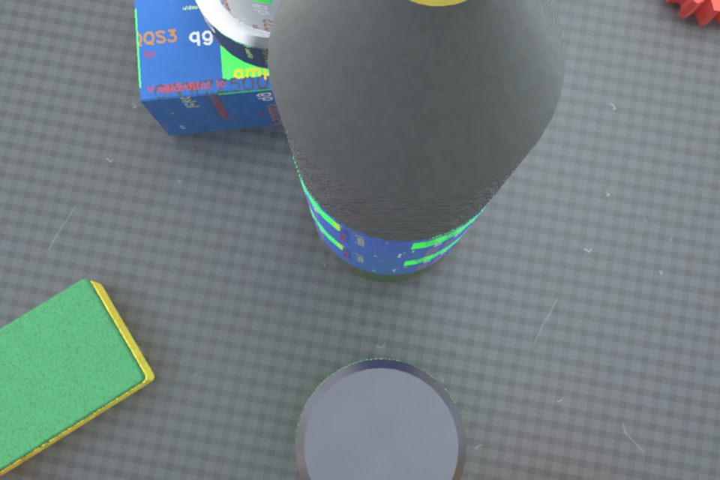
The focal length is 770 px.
Which of these two is further from the camera: the point at (447, 475), the point at (303, 399)?
a. the point at (303, 399)
b. the point at (447, 475)
a
which is nearer, the point at (68, 392) or the can near (380, 426)
a. the can near (380, 426)
b. the point at (68, 392)
a
depth from camera for the point at (184, 102)
a. 0.289 m
b. 0.412 m
c. 0.143 m
d. 0.203 m
b
The point at (578, 187) vs the point at (212, 5), which is nearer the lens?
a. the point at (212, 5)
b. the point at (578, 187)
a
Work out how far the point at (439, 455) is from the camera's viewpoint.
a. 0.161 m
b. 0.330 m
b
Calculate the distance from the can near (380, 426) to the point at (303, 399).
a. 0.054 m
b. 0.173 m
c. 0.118 m
d. 0.080 m
c
